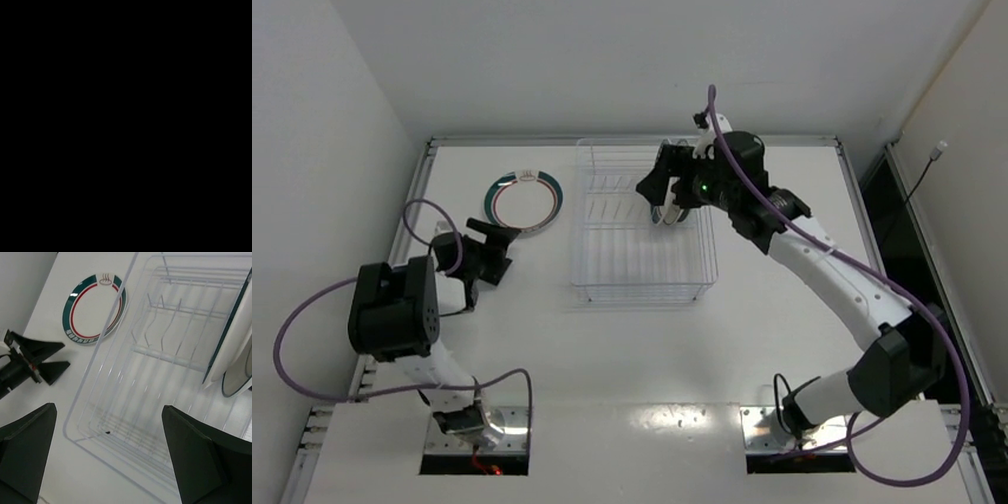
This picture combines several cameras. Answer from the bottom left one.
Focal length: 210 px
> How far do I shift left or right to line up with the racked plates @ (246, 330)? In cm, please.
right 16.1
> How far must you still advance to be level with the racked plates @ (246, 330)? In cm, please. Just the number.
11.5
